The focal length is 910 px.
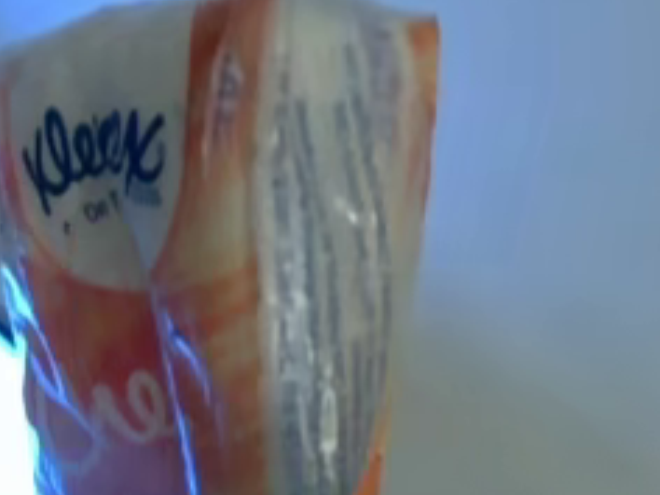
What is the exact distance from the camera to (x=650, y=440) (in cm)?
24.0

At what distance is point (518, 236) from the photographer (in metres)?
0.205

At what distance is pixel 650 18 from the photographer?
0.169 meters

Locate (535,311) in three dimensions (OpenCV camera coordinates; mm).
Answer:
(48, 15, 218)

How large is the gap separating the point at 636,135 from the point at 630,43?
0.020 metres

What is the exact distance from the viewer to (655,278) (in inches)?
8.14

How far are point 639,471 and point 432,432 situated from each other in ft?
0.180

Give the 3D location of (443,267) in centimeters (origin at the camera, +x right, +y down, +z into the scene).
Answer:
(2.6, 0.4, 21.4)

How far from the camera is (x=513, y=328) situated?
0.222m

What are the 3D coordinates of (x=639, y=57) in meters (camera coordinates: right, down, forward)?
(0.057, -0.036, 0.174)

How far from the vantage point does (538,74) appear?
0.588 feet

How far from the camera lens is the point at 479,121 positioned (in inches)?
7.41

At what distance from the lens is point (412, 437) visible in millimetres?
255

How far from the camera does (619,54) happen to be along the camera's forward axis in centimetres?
17.5
